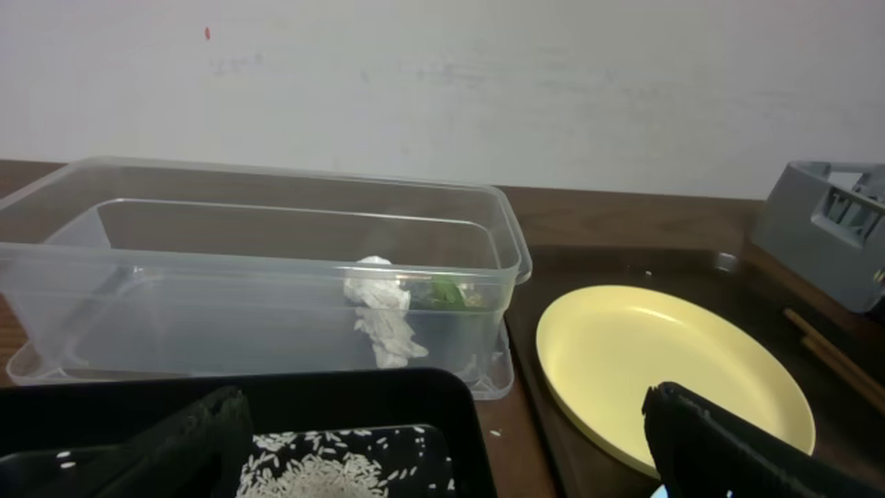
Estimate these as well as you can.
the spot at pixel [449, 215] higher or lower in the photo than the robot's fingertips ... Higher.
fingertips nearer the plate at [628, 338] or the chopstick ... The plate.
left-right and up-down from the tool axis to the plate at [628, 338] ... 5.9 inches right; 6.1 inches down.
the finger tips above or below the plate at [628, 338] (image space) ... Below.
